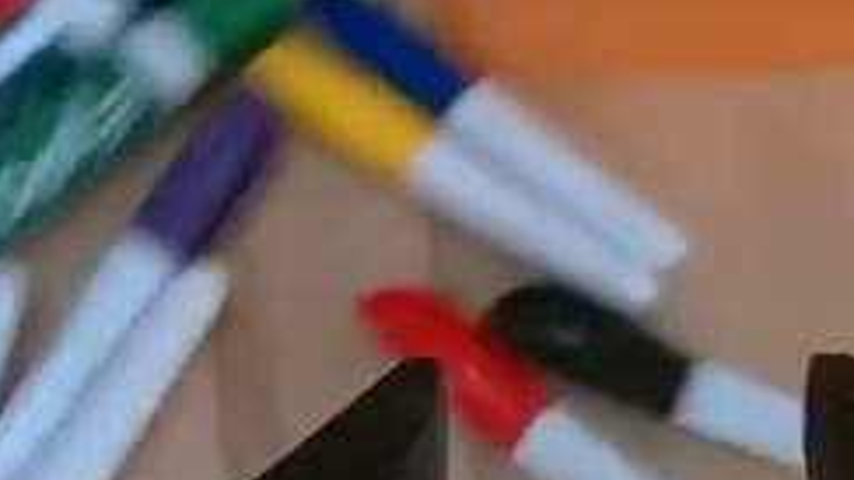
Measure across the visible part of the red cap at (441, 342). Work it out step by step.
Physical span ≈ 3.7 cm
Opposite edges: (385, 288), (529, 427)
Span in pixels = √((529 - 385)² + (427 - 288)²) = 200 px
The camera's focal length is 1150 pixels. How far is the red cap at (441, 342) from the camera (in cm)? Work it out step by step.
Depth = focal length × physical span / span in pixels = 1150 × 3.7 / 200 = 21.3 cm
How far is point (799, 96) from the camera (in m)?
0.233
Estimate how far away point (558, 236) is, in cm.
21.4
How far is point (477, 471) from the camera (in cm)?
20.2
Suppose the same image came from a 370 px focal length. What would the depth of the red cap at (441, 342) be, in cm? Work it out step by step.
Depth = focal length × physical span / span in pixels = 370 × 3.7 / 200 = 6.8 cm
